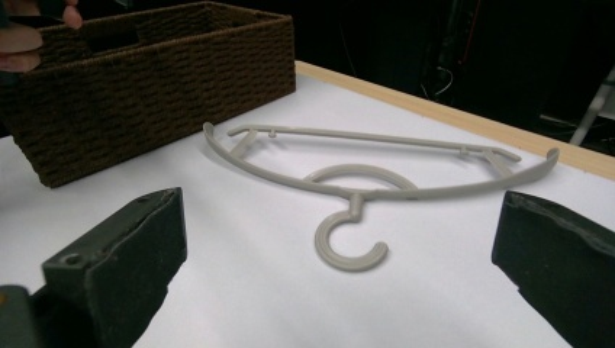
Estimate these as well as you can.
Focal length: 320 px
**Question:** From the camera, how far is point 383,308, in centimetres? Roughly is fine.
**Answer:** The depth is 23 centimetres.

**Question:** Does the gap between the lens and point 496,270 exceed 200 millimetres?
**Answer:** yep

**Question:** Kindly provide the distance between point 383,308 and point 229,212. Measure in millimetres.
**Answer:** About 172 millimetres.

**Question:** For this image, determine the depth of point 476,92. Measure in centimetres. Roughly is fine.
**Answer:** About 149 centimetres from the camera.

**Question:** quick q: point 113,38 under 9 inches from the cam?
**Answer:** nope

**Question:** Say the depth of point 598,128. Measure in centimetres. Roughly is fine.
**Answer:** It's roughly 149 centimetres from the lens.

